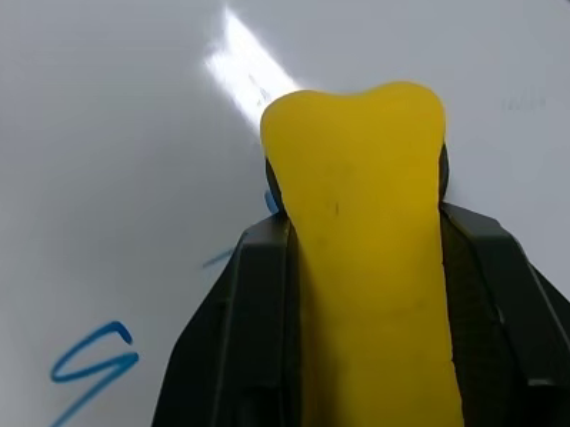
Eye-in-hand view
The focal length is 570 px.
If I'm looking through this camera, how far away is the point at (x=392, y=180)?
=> Approximately 3.8 inches.
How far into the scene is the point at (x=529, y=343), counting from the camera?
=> It's roughly 2.5 inches from the lens.
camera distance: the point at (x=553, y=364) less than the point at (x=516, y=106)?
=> Yep
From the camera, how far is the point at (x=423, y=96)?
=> Approximately 4.0 inches.
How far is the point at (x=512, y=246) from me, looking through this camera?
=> 3.0 inches or so.
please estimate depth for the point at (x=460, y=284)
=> It's about 3.2 inches away.
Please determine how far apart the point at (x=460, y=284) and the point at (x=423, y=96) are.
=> ~1.5 inches
